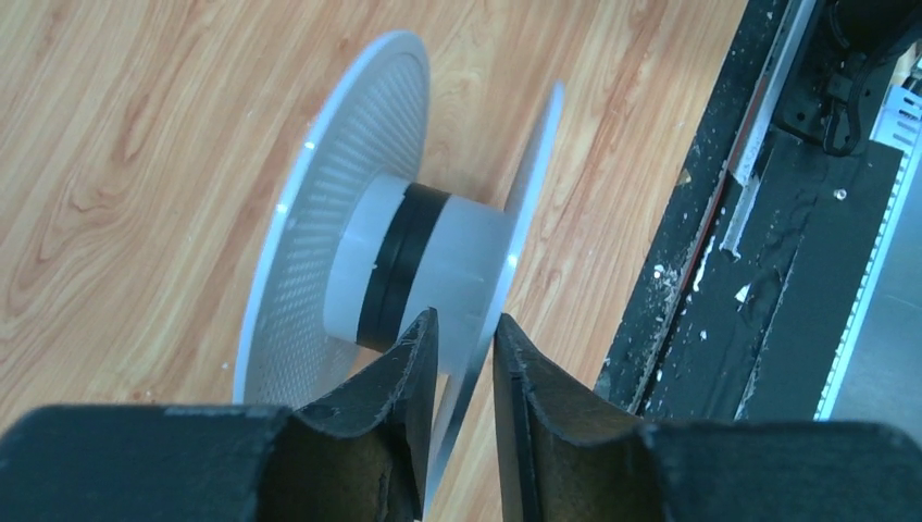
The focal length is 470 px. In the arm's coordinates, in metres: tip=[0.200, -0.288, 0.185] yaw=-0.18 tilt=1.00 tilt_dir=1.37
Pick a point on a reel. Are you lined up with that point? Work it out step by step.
Reel: pixel (385, 249)
Where the gripper would land if lowered vertically: (462, 320)
Offset right in the image ≈ -0.029 m
Offset up in the image ≈ 0.025 m
Image right, in the arm's axes = (cos(yaw), sin(yaw)) = (cos(-0.18), sin(-0.18)) = (0.984, -0.179)
Image up, in the arm's axes = (-sin(yaw), cos(yaw)) = (0.179, 0.984)
Move = offset right × image right + offset up × image up = -0.029 × (0.984, -0.179) + 0.025 × (0.179, 0.984) = (-0.024, 0.030) m
New position = tip + move = (0.200, -0.288) + (-0.024, 0.030) = (0.176, -0.258) m
Length of the move = √((-0.024)² + 0.030²) = 0.038 m
Lined up (within 0.02 m)? 0.038 ≥ 0.02, so no
